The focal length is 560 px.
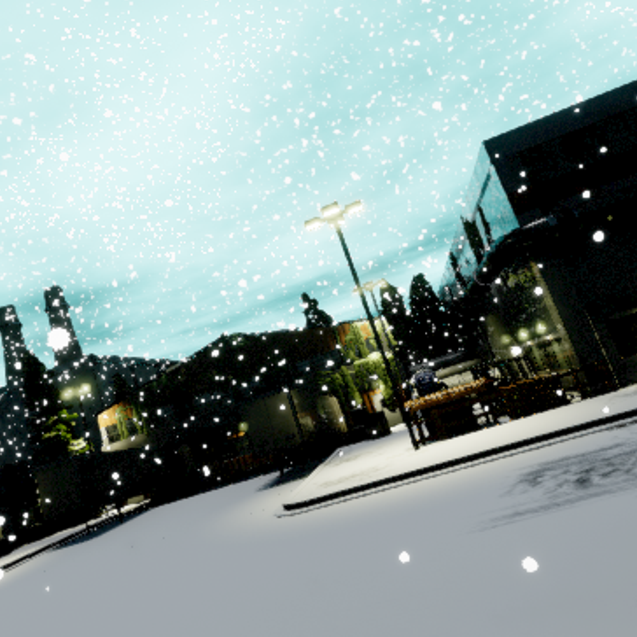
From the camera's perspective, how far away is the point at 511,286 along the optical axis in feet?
98.4

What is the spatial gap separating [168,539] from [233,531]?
3.67m

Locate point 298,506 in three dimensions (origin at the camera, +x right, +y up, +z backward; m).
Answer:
(-0.74, -5.93, -17.72)

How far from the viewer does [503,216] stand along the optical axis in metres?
26.5

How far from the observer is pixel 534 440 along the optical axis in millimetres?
16857

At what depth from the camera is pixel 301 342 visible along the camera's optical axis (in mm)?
42418

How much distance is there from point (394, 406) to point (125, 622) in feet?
102

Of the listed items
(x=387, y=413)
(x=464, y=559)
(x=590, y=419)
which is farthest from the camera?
(x=387, y=413)

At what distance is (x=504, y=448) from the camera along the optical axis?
55.6 ft

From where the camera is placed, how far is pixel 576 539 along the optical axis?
8.63m

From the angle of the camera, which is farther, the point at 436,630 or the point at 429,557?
the point at 429,557

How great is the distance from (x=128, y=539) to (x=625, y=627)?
21.4 metres

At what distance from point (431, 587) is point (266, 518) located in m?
10.7

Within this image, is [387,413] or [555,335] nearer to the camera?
[555,335]

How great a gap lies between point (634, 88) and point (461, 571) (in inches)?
866

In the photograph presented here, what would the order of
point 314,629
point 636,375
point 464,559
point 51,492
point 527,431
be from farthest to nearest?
point 51,492 > point 636,375 > point 527,431 > point 464,559 > point 314,629

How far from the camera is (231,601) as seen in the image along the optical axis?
33.9ft

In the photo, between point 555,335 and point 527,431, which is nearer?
point 527,431

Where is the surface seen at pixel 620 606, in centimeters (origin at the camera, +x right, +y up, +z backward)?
(310, -302, -633)

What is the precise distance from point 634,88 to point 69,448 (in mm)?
42423

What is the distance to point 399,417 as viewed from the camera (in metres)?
40.9

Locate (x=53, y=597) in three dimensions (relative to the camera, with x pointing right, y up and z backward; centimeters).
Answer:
(-771, -809, -1551)

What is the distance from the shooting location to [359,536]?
1241 centimetres
